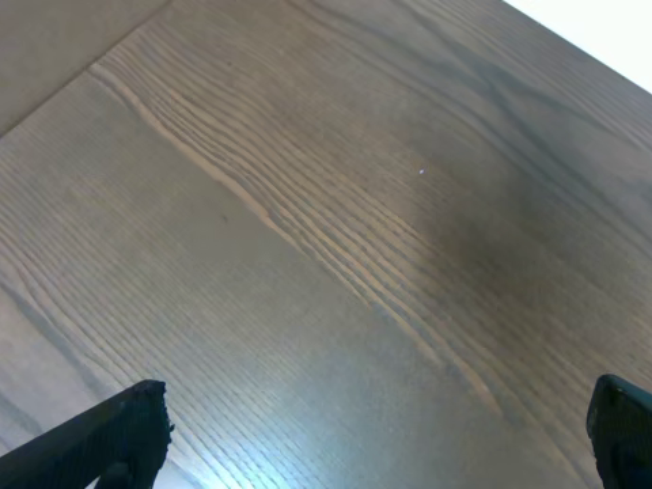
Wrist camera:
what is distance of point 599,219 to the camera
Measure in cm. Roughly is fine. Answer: 39 cm
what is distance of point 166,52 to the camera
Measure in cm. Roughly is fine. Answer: 47 cm
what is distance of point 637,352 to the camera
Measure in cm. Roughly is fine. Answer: 35 cm
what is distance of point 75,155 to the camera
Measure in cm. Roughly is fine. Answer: 44 cm
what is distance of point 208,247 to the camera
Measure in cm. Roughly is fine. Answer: 40 cm
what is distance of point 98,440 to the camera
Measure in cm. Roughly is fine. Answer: 8 cm
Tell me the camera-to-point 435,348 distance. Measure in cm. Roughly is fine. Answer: 36 cm
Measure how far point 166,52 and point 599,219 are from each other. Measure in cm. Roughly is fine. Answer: 46 cm
